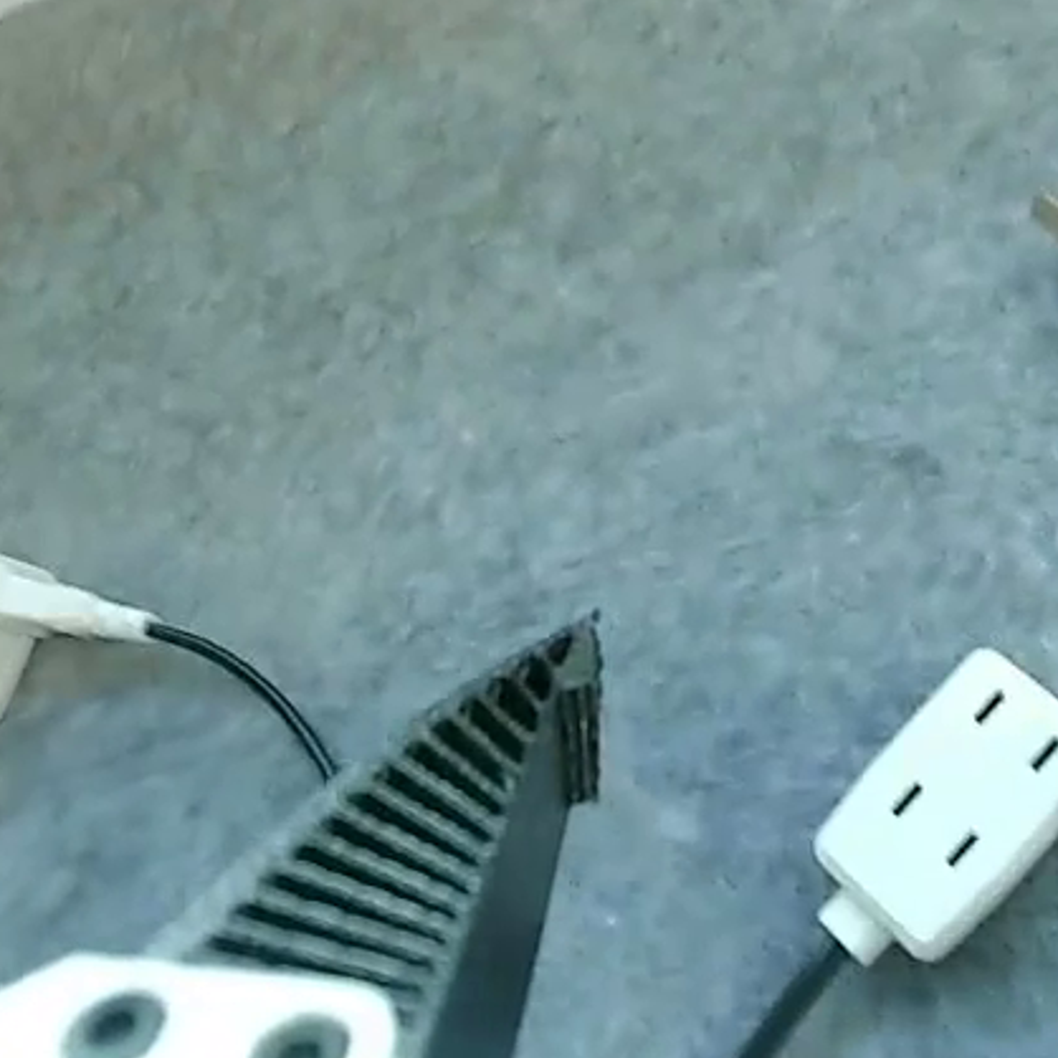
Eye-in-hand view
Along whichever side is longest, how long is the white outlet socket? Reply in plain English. 2.2 in or so.
